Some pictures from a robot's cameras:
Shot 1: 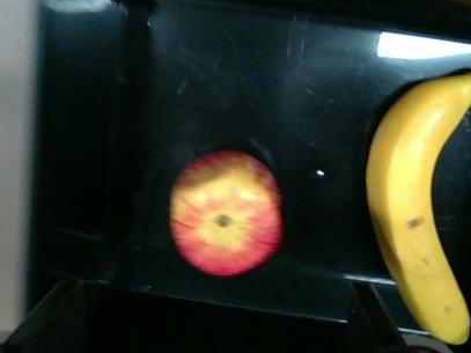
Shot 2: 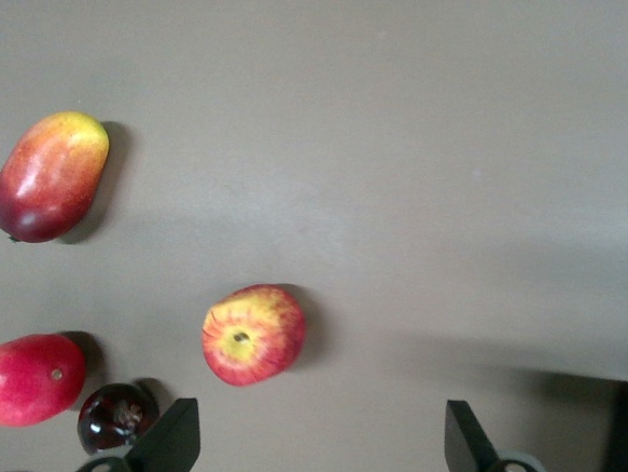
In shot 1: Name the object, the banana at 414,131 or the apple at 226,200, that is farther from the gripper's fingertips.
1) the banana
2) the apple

1

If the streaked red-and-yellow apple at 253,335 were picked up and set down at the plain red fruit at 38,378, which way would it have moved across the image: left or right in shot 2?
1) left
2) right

1

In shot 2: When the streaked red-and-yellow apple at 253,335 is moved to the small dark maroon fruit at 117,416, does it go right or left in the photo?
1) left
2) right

1

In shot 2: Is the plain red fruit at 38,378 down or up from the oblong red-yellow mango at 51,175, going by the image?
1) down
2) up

1

